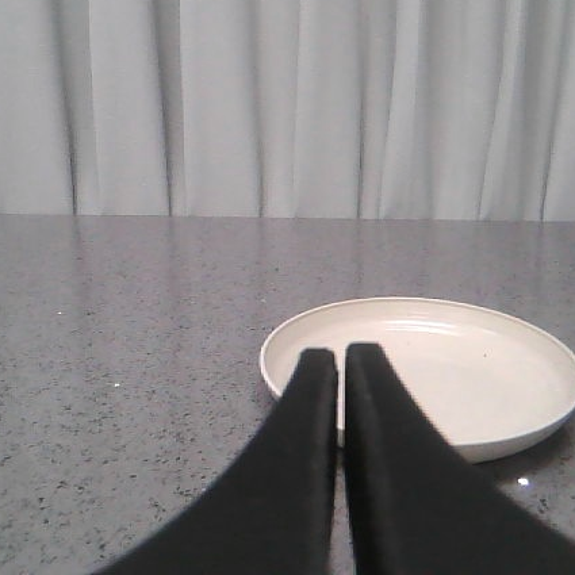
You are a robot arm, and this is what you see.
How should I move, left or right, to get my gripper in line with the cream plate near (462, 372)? Hmm, right.
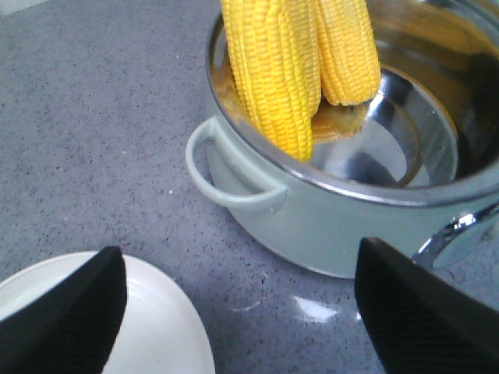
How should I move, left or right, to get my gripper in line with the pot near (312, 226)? Hmm, right.
